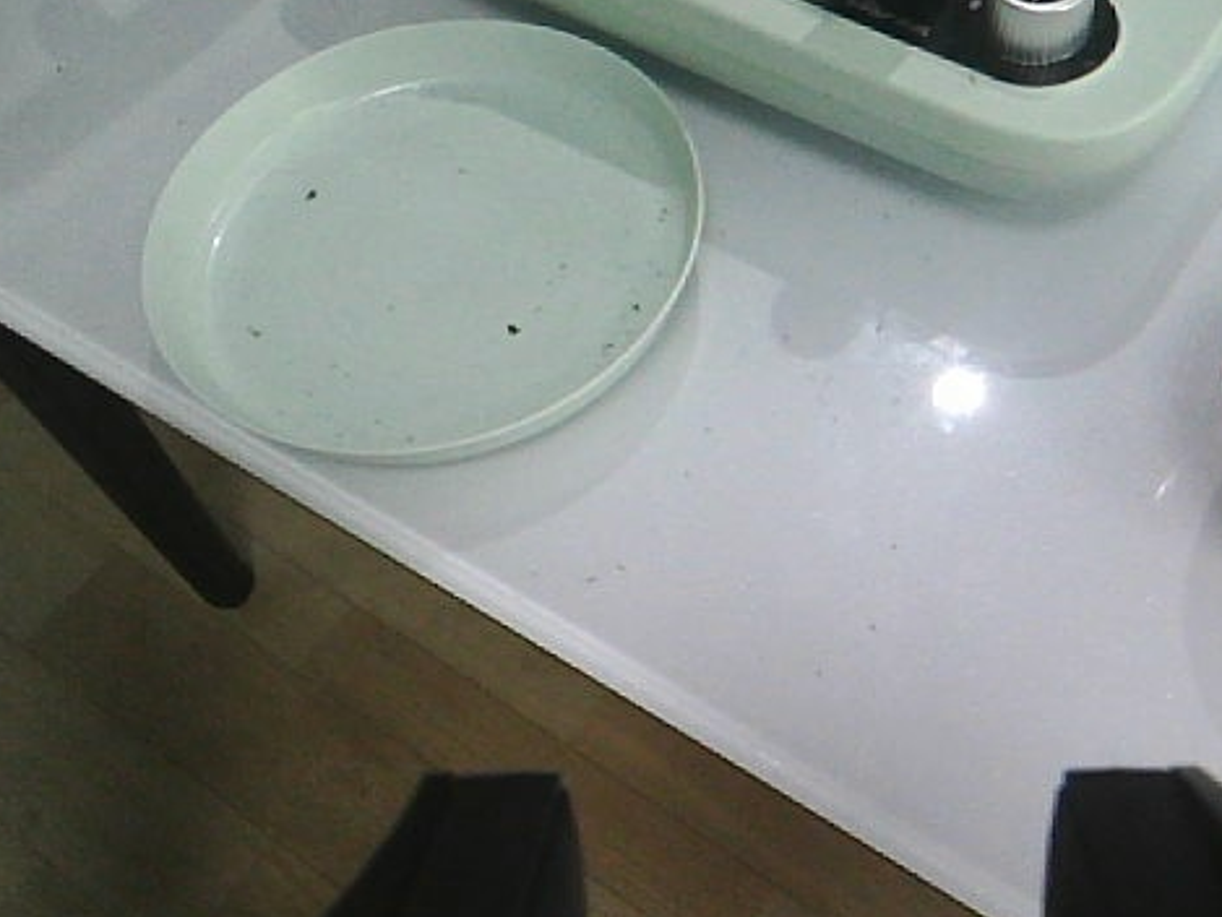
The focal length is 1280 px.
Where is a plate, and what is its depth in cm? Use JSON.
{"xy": [431, 238], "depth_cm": 44.2}
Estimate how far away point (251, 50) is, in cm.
50.2
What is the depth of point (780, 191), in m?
0.447
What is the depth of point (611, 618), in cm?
37.3
